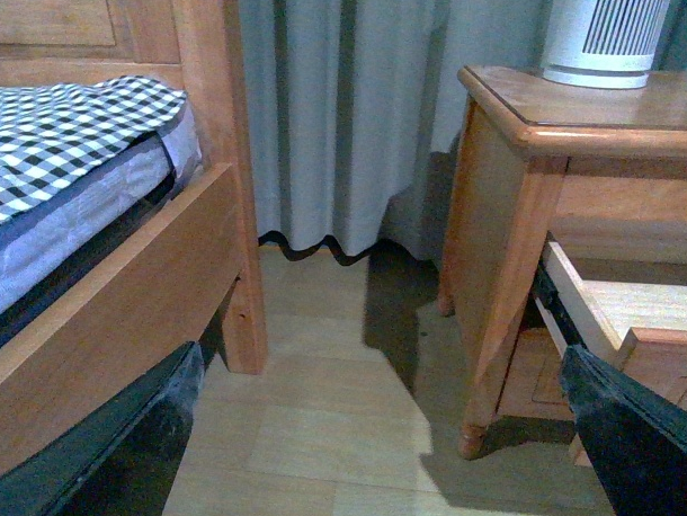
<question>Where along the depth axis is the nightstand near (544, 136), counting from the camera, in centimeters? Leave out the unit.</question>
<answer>39.3</answer>
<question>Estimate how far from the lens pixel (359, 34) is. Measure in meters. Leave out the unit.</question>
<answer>0.834</answer>
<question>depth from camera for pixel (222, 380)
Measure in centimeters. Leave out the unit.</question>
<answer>77.3</answer>
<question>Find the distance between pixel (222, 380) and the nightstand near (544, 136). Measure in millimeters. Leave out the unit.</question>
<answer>627</answer>
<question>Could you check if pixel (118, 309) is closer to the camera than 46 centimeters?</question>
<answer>Yes.</answer>
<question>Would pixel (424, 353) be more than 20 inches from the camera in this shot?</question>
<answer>Yes.</answer>
